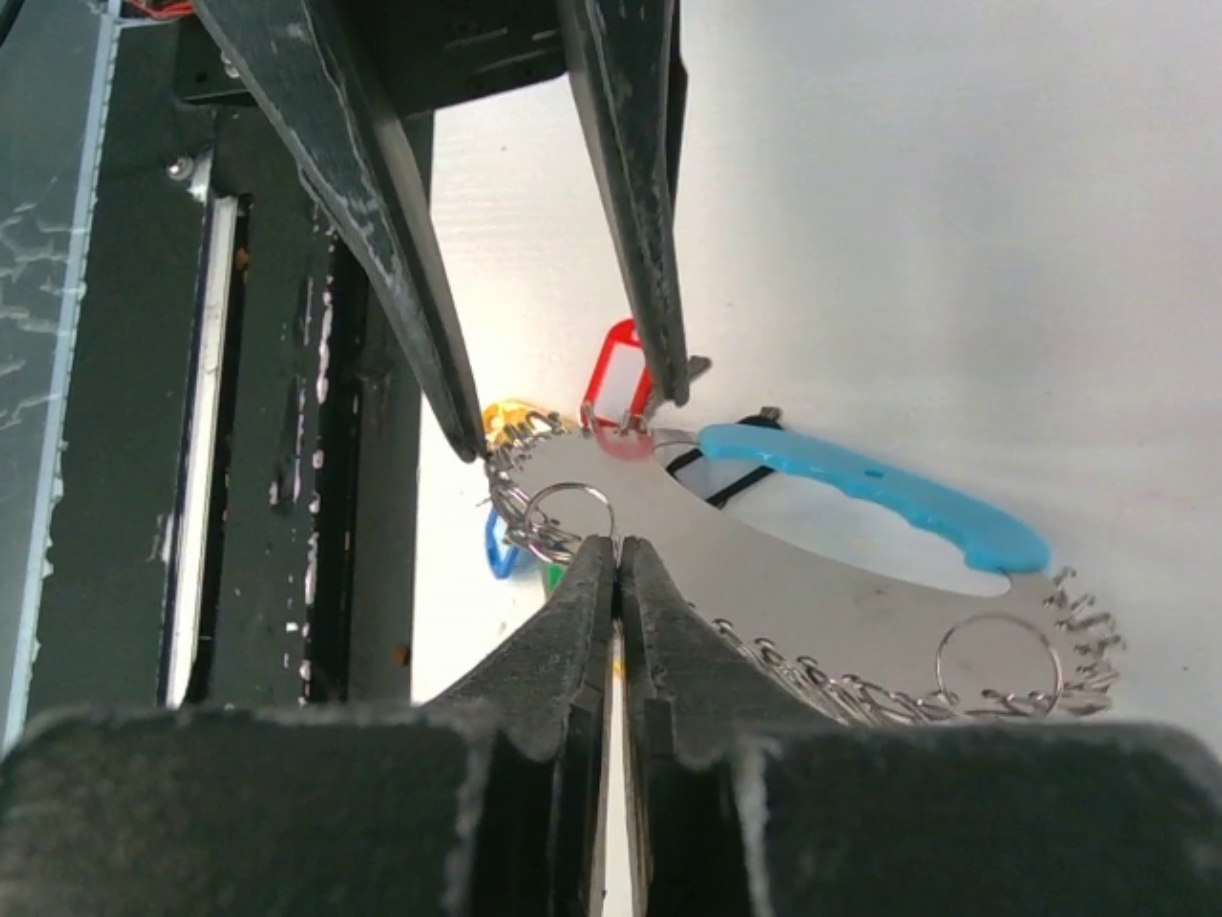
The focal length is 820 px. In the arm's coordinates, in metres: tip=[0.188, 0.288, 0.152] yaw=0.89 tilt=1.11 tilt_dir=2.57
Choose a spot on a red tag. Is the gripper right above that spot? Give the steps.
Red tag: pixel (621, 381)
Where the gripper would land: (702, 592)
Offset right in the picture ≈ -0.029 m
Offset up in the picture ≈ 0.080 m
Picture right, in the arm's axes = (cos(yaw), sin(yaw)) = (cos(0.89), sin(0.89)) = (0.629, 0.777)
Picture up, in the arm's axes = (-sin(yaw), cos(yaw)) = (-0.777, 0.629)
Move = offset right * picture right + offset up * picture up = -0.029 * (0.629, 0.777) + 0.080 * (-0.777, 0.629) = (-0.080, 0.028) m
New position = tip + move = (0.188, 0.288) + (-0.080, 0.028) = (0.108, 0.316) m
Distance to move = sqrt((-0.080)^2 + 0.028^2) = 0.085 m
Lined up (within 0.02 m)? 0.085 >= 0.02, so no
